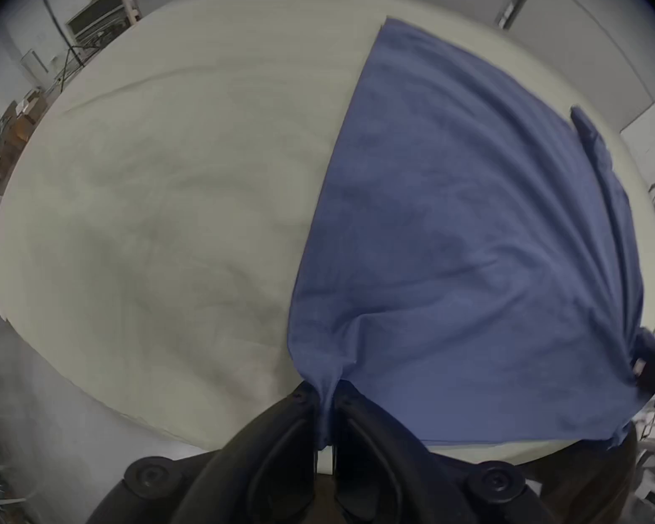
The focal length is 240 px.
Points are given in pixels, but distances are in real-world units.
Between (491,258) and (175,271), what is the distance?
20.8cm

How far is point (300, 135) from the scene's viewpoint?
0.489ft

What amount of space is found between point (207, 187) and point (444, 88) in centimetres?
19.5

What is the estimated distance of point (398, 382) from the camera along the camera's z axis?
0.125m

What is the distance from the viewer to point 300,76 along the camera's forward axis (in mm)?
160

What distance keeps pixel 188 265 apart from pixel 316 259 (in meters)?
0.082

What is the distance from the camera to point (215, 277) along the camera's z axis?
135mm

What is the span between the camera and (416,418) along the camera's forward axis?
0.397 feet

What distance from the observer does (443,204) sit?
0.443ft

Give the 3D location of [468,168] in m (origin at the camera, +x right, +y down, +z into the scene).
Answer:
(0.098, -0.067, 0.141)

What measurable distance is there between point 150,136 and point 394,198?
19.9 centimetres

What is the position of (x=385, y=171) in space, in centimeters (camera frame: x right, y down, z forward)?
(3.5, -5.5, 13.5)

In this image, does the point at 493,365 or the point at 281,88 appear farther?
the point at 281,88

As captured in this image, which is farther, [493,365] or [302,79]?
[302,79]

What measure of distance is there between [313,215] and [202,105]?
142mm

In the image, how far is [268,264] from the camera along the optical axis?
0.135m

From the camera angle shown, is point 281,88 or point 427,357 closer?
point 427,357

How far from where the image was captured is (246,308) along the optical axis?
135mm

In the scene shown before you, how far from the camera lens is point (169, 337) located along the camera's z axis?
13.0 cm

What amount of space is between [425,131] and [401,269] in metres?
0.100

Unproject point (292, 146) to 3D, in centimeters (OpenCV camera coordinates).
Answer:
(-2.3, -7.7, 14.7)
